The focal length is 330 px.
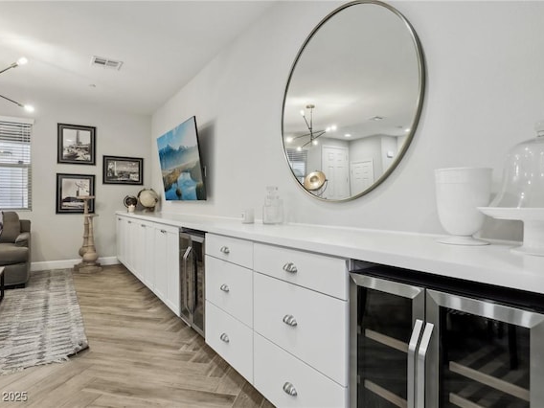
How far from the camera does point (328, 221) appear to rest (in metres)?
2.06

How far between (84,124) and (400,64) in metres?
5.36

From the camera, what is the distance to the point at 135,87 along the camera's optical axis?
14.9 feet

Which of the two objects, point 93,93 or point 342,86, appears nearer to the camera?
point 342,86

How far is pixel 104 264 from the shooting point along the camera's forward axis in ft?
18.5

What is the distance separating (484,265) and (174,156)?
3915 mm

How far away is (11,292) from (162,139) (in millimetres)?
2510

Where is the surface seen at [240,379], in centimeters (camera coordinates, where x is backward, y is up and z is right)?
(-199, -104, -18)

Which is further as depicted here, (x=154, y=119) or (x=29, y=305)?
(x=154, y=119)

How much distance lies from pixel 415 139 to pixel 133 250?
3870 mm

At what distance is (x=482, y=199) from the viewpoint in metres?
1.18

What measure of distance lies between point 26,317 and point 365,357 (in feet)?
10.5

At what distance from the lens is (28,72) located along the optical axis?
4.12 meters

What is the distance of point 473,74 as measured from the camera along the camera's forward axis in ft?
4.38

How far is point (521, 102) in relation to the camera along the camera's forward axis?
120cm

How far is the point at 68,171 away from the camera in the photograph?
5.35m

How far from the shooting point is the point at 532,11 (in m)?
1.17

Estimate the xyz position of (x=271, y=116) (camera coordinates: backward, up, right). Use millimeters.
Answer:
(-2594, 680, -2)

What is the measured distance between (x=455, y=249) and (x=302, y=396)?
857 mm

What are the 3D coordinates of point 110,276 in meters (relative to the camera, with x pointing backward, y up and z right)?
(-4.81, -1.03, -2.29)

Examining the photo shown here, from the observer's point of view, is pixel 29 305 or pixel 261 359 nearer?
pixel 261 359

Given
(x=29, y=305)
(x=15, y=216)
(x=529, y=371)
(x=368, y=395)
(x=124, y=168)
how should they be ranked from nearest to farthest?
1. (x=529, y=371)
2. (x=368, y=395)
3. (x=29, y=305)
4. (x=15, y=216)
5. (x=124, y=168)

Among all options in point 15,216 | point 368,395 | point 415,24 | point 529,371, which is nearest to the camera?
point 529,371
